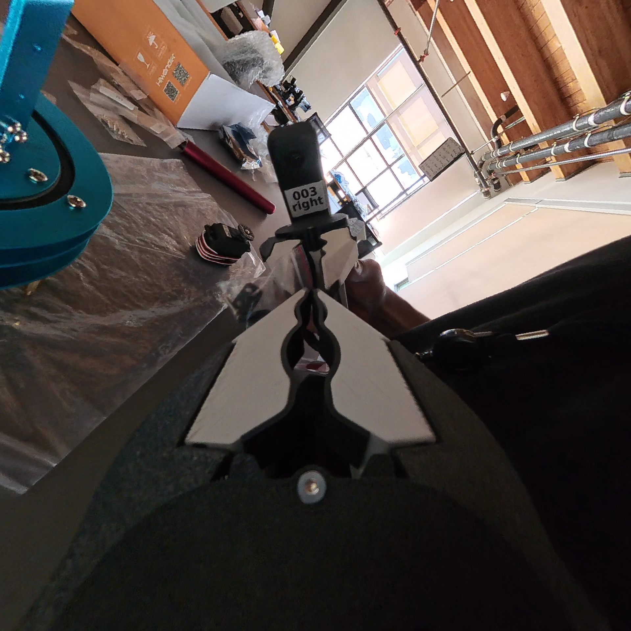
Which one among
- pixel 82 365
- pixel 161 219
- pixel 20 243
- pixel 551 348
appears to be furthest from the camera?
pixel 161 219

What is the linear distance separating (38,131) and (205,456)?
16.4 centimetres

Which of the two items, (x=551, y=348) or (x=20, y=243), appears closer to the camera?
(x=20, y=243)

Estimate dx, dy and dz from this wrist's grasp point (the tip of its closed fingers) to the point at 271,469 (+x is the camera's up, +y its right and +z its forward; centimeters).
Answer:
(-13.7, -3.5, 5.7)

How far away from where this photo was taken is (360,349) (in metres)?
0.092

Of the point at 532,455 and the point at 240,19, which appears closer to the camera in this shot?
the point at 532,455

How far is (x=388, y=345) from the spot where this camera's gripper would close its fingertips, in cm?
6.9

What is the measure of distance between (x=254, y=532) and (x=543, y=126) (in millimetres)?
5066

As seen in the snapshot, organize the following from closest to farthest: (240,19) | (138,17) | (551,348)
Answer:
(551,348), (138,17), (240,19)

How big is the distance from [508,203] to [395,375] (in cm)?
577.6

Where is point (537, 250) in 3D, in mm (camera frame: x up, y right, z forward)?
(676, 2324, 2772)

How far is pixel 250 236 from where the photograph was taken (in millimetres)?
291

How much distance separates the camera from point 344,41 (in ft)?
16.260

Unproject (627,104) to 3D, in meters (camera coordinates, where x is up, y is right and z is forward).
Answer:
(1.547, 2.289, 1.939)

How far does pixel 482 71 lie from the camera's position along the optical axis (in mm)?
4058

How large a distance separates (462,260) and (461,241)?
2.960 ft

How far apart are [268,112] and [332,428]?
71.0cm

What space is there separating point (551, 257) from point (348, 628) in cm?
340.7

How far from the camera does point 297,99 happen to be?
146.91 inches

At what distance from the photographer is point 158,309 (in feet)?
0.692

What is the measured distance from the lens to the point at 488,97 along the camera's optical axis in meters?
4.146

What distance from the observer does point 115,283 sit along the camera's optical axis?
0.194m

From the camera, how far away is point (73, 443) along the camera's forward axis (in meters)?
0.135

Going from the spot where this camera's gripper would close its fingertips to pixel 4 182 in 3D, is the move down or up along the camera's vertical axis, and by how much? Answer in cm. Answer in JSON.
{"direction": "up", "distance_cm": 3.6}

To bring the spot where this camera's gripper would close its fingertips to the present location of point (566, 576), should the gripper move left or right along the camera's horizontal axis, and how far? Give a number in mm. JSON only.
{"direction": "right", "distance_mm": 43}

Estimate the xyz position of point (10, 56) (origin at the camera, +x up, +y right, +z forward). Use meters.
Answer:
(0.070, -0.082, 0.071)

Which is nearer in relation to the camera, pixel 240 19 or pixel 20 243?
pixel 20 243
